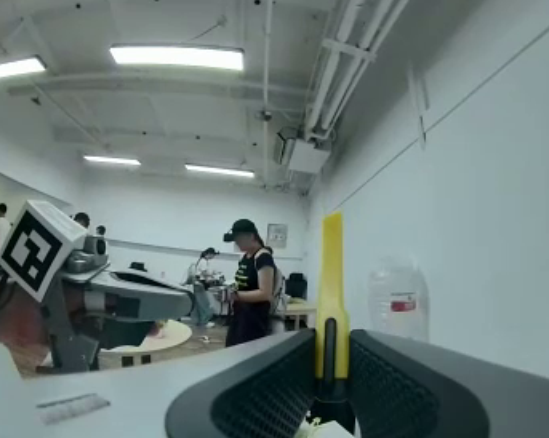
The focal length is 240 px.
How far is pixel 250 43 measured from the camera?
91.38 inches

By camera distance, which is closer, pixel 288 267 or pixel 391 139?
pixel 391 139

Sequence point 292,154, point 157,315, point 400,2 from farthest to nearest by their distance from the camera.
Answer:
1. point 292,154
2. point 400,2
3. point 157,315

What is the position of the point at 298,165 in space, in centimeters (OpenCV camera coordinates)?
(34.1, -80.3, 356.5)

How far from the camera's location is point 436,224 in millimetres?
1100

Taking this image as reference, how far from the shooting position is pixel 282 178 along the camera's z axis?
4.958 metres

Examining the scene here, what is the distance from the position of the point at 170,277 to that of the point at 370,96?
4965mm

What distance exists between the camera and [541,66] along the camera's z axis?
0.433 m

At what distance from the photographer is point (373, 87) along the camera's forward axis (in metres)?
2.122

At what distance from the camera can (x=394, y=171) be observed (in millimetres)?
1623

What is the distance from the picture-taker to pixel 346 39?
1305 millimetres

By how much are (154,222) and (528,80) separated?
19.389 feet

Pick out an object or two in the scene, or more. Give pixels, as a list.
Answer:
- knife (335, 285)

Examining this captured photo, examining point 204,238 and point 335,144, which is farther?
point 204,238

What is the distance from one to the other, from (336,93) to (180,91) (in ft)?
6.951

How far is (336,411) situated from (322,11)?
3.279 m

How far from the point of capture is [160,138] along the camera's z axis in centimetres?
425.2

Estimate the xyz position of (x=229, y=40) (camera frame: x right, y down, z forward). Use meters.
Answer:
(-0.573, -1.894, 2.310)
